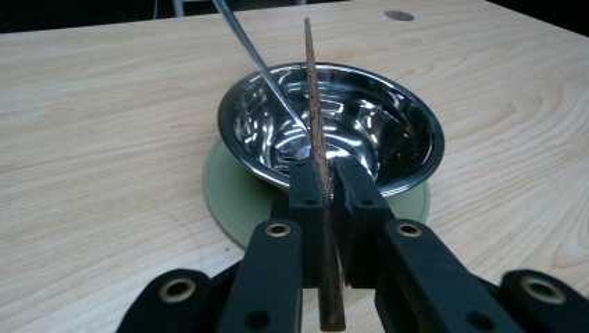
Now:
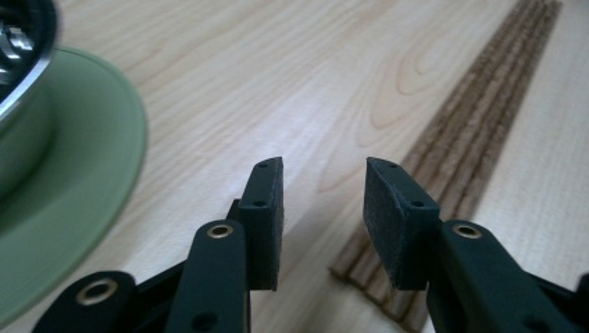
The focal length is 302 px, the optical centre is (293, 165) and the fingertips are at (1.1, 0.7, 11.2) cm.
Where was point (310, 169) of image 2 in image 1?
[544, 249]
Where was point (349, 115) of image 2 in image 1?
[569, 222]
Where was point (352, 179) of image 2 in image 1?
[578, 266]
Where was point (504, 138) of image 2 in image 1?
out of view
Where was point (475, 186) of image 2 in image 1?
out of view
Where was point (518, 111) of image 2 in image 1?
out of view
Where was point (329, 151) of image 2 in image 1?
[558, 243]
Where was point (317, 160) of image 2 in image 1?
[549, 245]
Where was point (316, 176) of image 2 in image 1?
[550, 255]
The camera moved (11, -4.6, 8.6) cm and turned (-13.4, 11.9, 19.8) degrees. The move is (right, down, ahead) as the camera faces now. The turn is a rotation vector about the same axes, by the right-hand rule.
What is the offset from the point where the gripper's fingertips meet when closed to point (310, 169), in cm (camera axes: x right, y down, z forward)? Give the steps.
Match in image 1: (544, 249)
Lens distortion: small
Corrected for the turn = (544, 249) rotated by (13.4, -11.9, -19.8) degrees = (452, 104)
Shift in x = 452 - 310 = 142 px
Pixels from centre = 452 - 293 = 159 px
Depth = (focal length * move right - pixels from centre * move ahead) / shift = (302 * 11 - 159 * 8.6) / 142 = (3322 - 1367.4) / 142 = 1954.6 / 142 = 13.8 cm
Right of the camera = (x - centre x) * depth / focal length = (310 - 293) * 13.8 / 302 = 0.8 cm
Down from the camera = (y - centre y) * depth / focal length = (169 - 165) * 13.8 / 302 = 0.2 cm
From the fingertips = (right, down, depth) - fingertips = (0.8, 0.2, 13.8) - (1.1, 0.7, 11.2) = (-0.3, -0.5, 2.6) cm
Would closing now pinch that exact spot? no
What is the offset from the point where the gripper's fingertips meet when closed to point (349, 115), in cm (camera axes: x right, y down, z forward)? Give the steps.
Match in image 1: (569, 222)
Lens distortion: small
Corrected for the turn = (569, 222) rotated by (13.4, -11.9, -19.8) degrees = (466, 75)
Shift in x = 466 - 349 = 117 px
Pixels from centre = 466 - 293 = 173 px
Depth = (focal length * move right - pixels from centre * move ahead) / shift = (302 * 11 - 173 * 8.6) / 117 = (3322 - 1487.8) / 117 = 1834.2 / 117 = 15.7 cm
Right of the camera = (x - centre x) * depth / focal length = (349 - 293) * 15.7 / 302 = 2.9 cm
Down from the camera = (y - centre y) * depth / focal length = (115 - 165) * 15.7 / 302 = -2.6 cm
From the fingertips = (right, down, depth) - fingertips = (2.9, -2.6, 15.7) - (1.1, 0.7, 11.2) = (1.8, -3.3, 4.5) cm
Would closing now pinch that exact spot? no
